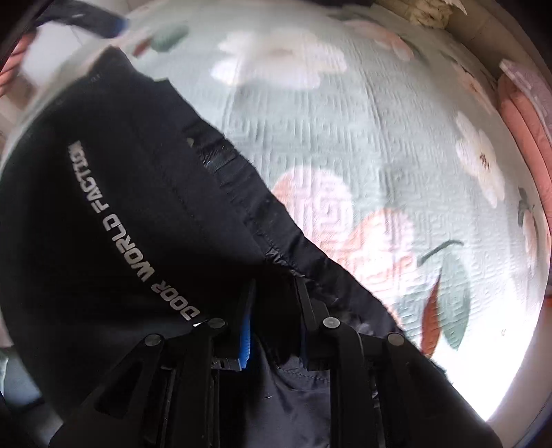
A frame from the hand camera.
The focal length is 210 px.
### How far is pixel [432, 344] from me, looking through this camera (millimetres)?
182 millimetres

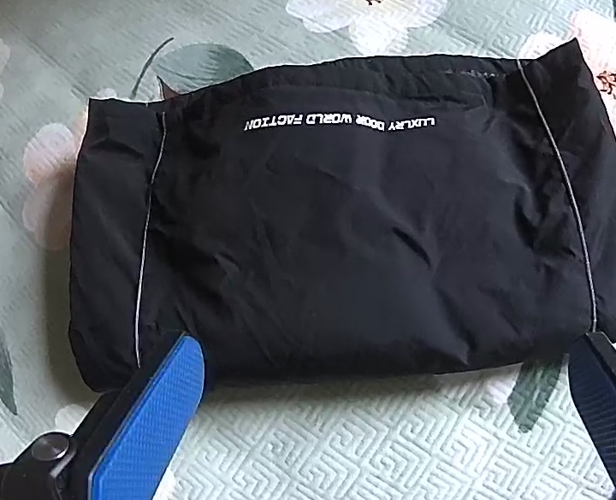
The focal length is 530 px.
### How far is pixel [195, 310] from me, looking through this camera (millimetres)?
433 millimetres

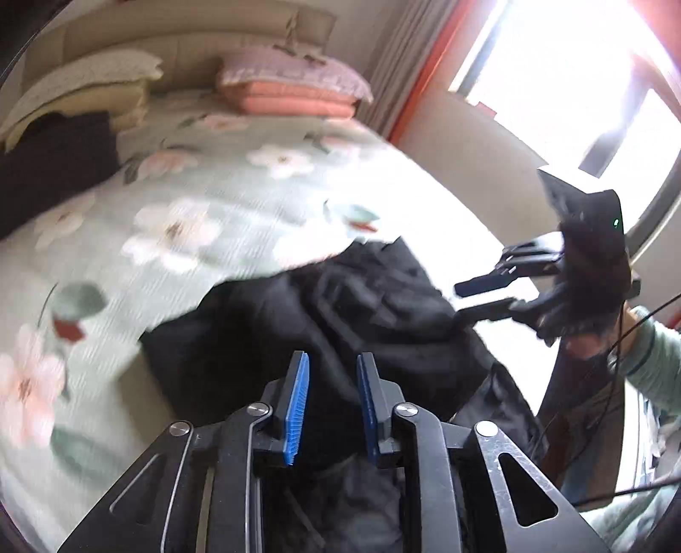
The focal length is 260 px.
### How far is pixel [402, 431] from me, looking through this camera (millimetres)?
74 millimetres

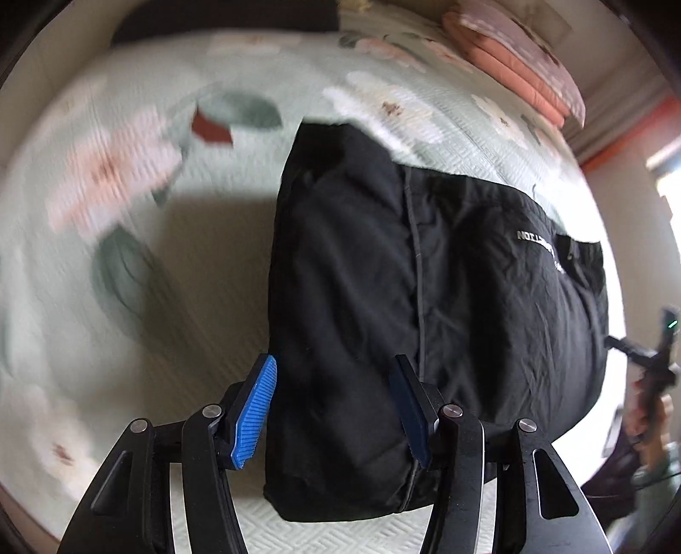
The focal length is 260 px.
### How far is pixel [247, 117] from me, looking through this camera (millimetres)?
287 millimetres

